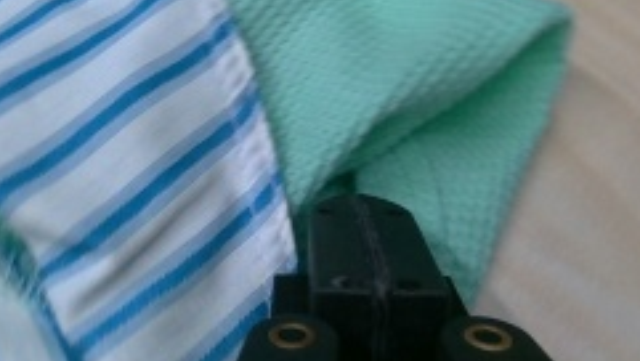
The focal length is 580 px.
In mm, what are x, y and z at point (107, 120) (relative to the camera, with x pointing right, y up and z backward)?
(-42, 12, -112)

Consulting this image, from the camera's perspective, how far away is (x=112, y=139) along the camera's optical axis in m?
0.109

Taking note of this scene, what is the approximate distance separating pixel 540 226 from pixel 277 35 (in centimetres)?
6.8

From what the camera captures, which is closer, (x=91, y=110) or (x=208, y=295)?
(x=208, y=295)

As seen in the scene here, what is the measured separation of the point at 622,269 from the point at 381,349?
0.209 ft

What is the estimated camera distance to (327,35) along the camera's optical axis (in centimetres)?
12.1

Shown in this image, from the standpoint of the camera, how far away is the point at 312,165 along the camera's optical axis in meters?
0.101

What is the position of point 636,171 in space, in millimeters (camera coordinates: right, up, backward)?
(65, 2, -121)

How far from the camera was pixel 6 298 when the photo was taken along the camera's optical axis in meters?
0.095

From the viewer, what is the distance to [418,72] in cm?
10.4

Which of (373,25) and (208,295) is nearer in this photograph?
(208,295)

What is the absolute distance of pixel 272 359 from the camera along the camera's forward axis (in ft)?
0.209

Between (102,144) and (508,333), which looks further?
(102,144)

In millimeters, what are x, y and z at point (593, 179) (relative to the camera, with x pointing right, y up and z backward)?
(56, 0, -121)

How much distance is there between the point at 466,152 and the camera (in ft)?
0.347

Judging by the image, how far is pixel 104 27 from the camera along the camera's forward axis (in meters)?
0.128

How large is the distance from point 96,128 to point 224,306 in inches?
1.77

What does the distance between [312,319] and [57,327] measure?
0.158 feet

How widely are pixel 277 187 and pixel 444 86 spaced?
3.5 cm

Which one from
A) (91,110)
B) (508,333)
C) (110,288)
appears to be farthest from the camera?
(91,110)

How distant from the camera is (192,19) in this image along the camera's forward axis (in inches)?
5.27

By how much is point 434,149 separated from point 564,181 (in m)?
0.033

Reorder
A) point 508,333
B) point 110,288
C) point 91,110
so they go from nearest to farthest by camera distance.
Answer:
1. point 508,333
2. point 110,288
3. point 91,110
